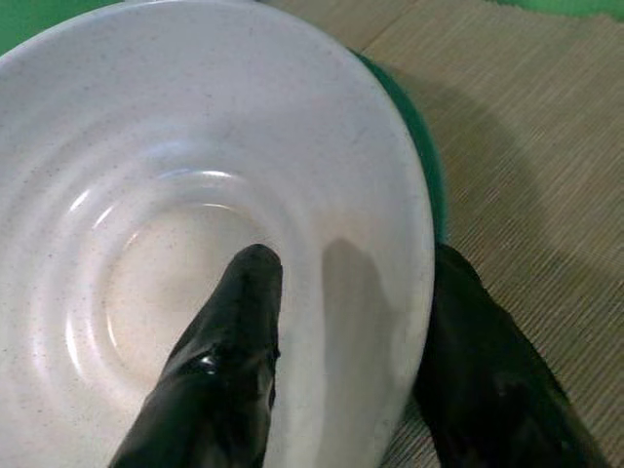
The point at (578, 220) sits 131 mm from the camera.
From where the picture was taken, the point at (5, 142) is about 131 mm away.
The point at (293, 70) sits 112 mm from the camera.
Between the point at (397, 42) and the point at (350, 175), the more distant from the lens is the point at (397, 42).
